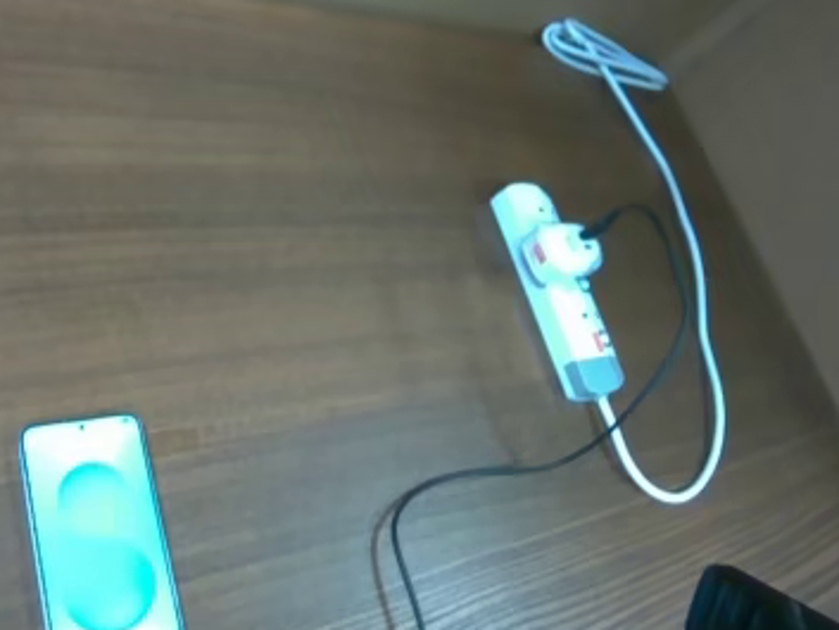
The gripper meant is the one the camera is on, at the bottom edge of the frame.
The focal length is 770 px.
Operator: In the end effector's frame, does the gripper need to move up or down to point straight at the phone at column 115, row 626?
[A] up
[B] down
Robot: [B] down
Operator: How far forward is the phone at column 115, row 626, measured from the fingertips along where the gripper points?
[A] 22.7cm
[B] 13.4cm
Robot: [A] 22.7cm
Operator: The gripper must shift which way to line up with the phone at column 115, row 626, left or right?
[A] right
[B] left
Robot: [B] left
